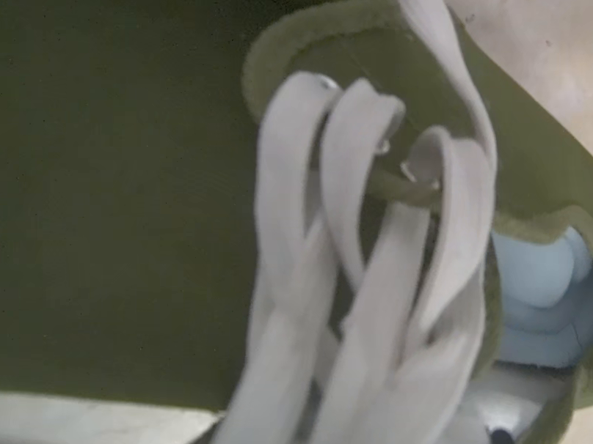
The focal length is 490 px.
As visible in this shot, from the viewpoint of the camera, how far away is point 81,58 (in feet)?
0.368

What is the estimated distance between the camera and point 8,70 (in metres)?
0.110

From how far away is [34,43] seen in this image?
0.109 metres

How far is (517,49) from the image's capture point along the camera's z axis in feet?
0.545

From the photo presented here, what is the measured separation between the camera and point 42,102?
0.369 feet

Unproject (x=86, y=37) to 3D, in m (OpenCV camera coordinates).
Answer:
(-0.039, -0.035, 0.111)

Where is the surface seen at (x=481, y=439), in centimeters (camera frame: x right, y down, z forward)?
(3.2, 3.5, 8.4)

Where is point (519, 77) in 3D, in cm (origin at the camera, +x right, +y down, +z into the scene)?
(8.3, -5.1, 16.9)

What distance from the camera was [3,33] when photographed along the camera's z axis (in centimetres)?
10.8

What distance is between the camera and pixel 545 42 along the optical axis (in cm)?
17.1

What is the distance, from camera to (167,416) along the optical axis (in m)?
0.154

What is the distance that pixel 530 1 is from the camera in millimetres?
164
